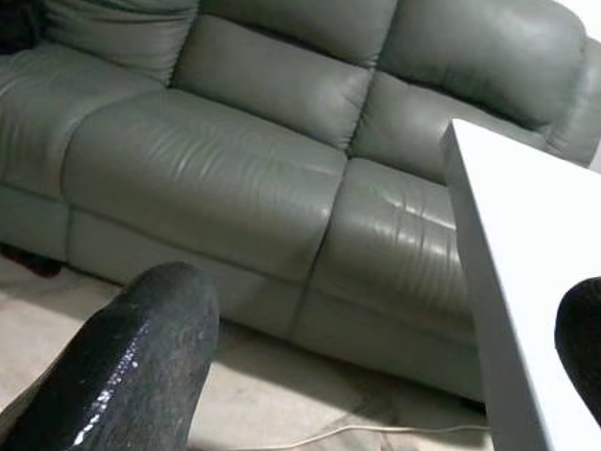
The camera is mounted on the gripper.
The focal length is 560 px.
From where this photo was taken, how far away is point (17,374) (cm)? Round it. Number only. 96
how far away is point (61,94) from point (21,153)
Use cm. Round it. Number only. 13
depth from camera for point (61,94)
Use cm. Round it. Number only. 102
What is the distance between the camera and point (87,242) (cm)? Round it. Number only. 108
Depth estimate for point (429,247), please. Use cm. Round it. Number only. 99
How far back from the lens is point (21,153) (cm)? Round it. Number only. 98
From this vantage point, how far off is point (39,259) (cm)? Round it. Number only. 115
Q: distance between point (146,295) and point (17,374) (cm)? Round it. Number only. 101
